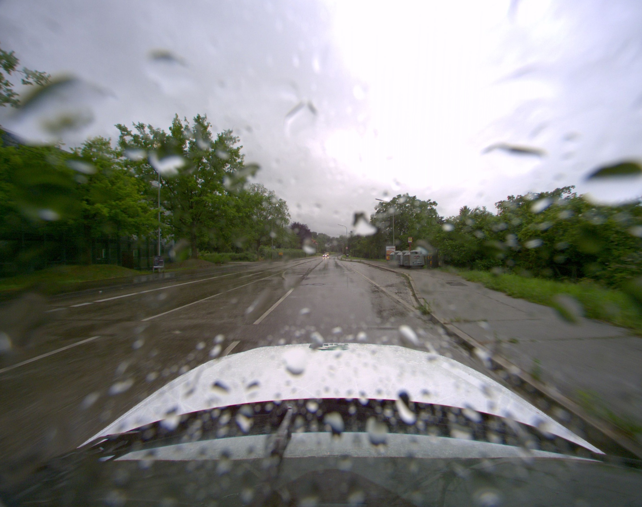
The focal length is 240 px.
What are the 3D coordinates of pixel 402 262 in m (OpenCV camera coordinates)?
(7.54, 1.04, 23.64)

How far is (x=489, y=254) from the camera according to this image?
17.7 metres

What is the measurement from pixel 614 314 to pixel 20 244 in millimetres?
30832

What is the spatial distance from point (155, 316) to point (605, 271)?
52.2 feet

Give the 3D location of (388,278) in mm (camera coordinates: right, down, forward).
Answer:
(3826, 1600, 14489)

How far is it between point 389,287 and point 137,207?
17.4m

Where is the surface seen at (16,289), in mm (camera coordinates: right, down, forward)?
(-12773, 1521, 9948)

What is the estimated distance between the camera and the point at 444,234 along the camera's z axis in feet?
62.7

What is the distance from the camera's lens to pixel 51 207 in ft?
33.9

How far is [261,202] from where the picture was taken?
2750 centimetres

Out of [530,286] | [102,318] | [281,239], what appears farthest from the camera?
[281,239]

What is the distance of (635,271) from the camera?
8.63 meters

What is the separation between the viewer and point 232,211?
73.0ft

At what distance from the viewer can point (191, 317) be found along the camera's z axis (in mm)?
5795

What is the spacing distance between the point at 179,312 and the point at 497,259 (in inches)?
736

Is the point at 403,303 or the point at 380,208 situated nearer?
the point at 403,303

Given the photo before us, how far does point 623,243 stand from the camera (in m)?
9.88

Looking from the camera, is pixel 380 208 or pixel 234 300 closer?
pixel 234 300

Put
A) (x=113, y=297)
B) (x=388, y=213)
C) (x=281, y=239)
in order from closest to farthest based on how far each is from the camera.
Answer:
(x=113, y=297), (x=388, y=213), (x=281, y=239)

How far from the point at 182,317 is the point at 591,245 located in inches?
627

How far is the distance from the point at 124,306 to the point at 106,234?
9.52 meters

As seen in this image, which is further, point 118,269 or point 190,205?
point 190,205

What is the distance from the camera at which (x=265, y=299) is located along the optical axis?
26.5 feet
